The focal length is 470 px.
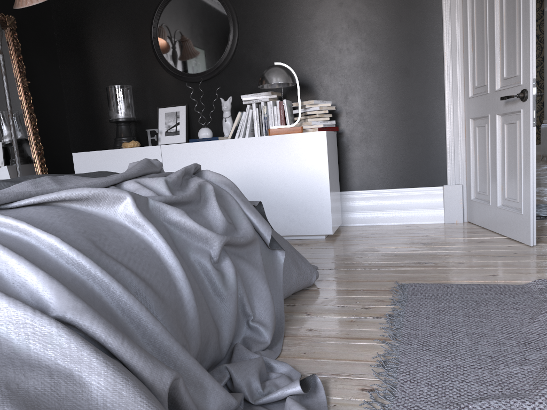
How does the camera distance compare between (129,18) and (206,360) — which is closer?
(206,360)

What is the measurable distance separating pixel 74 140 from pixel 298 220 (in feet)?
9.21

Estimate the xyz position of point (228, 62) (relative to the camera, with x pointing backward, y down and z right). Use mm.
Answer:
(-4530, -1452, -432)

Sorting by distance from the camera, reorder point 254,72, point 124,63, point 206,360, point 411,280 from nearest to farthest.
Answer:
point 206,360 < point 411,280 < point 254,72 < point 124,63

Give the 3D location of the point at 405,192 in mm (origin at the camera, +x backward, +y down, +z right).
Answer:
(-4277, -194, 1194)

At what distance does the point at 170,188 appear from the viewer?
2036 millimetres

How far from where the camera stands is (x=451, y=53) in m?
3.99

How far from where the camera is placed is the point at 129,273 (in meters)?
1.32

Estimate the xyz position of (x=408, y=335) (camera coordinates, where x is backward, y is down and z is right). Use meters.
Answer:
(-1.88, 0.48, 0.54)

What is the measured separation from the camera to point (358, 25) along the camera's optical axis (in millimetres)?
4184

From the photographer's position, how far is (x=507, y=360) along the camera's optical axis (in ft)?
5.30

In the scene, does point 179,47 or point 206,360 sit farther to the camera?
point 179,47

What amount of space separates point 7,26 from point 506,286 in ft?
15.1

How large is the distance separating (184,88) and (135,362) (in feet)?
13.3

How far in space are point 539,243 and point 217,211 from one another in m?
2.39

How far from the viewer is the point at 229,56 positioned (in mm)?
4503

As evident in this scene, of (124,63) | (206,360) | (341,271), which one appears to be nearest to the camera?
(206,360)

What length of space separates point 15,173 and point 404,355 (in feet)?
12.7

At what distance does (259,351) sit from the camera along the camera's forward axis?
5.83ft

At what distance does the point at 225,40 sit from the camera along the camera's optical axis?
450 cm

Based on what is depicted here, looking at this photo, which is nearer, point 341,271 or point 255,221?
point 255,221

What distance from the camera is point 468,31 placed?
12.6 ft

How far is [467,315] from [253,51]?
330 cm
